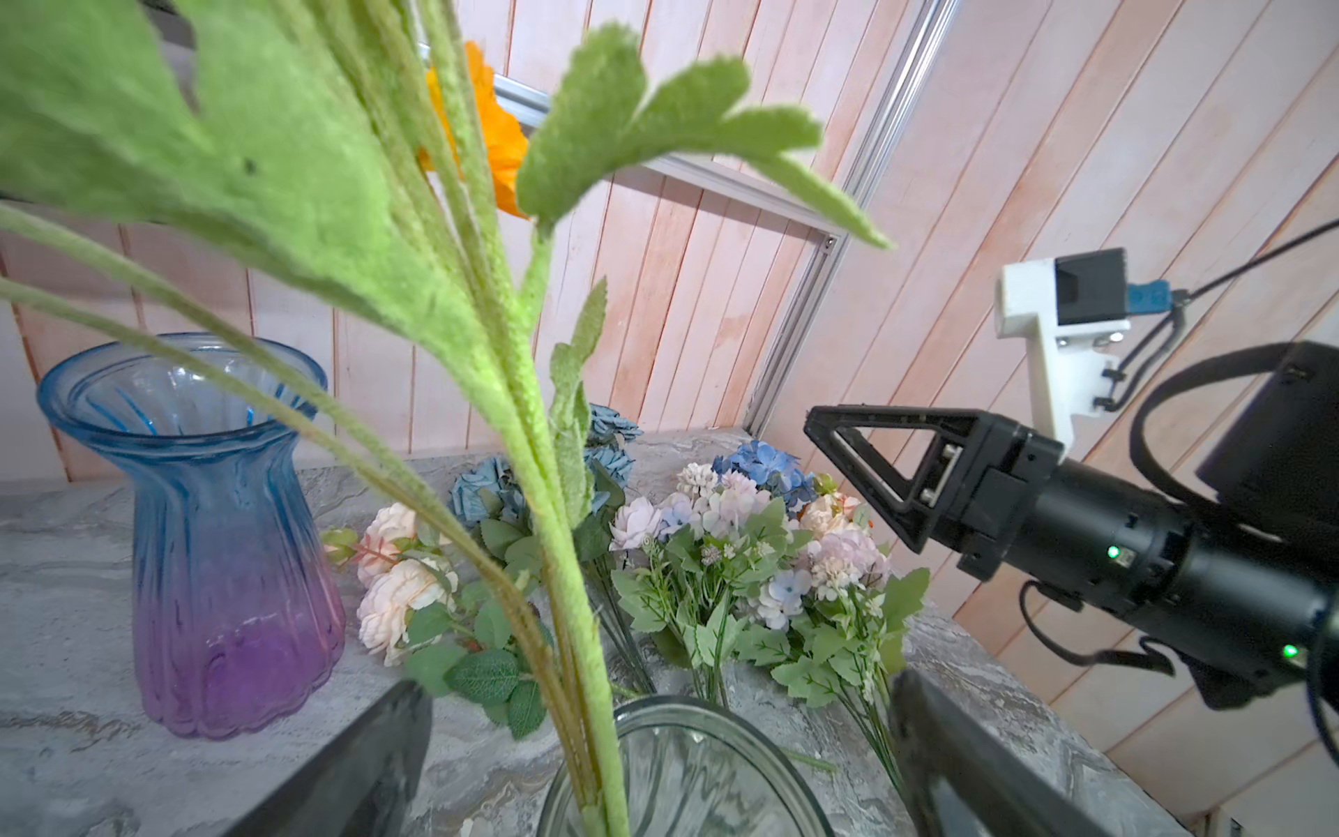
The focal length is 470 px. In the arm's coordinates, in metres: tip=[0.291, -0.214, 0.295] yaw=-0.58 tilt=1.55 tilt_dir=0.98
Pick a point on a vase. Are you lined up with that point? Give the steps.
Vase: at (239, 612)
Going straight down, the gripper lands: below the picture
Error right in the picture ≈ -0.189 m
Error up in the picture ≈ 0.132 m
Picture right, in the arm's axes = (cos(yaw), sin(yaw)) = (cos(-0.58), sin(-0.58)) = (0.836, -0.548)
Picture up, in the arm's axes = (-sin(yaw), cos(yaw)) = (0.548, 0.836)
Move = error right · picture right + error up · picture up = -0.189 · (0.836, -0.548) + 0.132 · (0.548, 0.836) = (-0.086, 0.214) m
Goal = tip + move = (0.291, -0.214) + (-0.086, 0.214) = (0.205, 0.000) m
Length of the move = √((-0.086)² + 0.214²) = 0.231 m
Lined up (within 0.02 m)? 0.231 ≥ 0.02, so no
